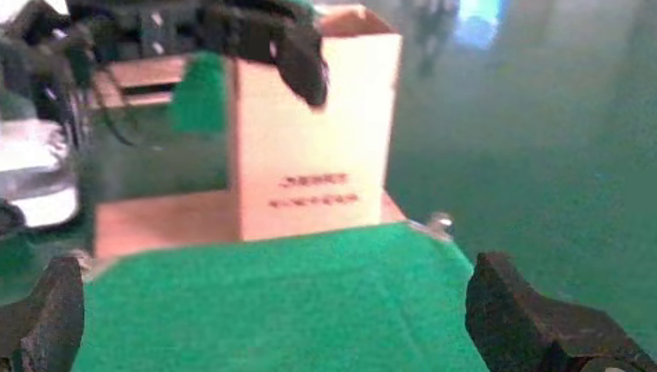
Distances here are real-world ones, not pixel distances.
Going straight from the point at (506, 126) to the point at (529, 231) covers three feet.
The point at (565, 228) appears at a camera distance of seven feet.
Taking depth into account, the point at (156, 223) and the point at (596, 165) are six feet apart.
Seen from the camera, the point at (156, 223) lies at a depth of seven feet.
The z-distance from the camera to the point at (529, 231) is seven feet.
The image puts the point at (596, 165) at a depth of nine feet.
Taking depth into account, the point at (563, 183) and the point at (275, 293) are six feet apart.
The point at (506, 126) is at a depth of ten feet.
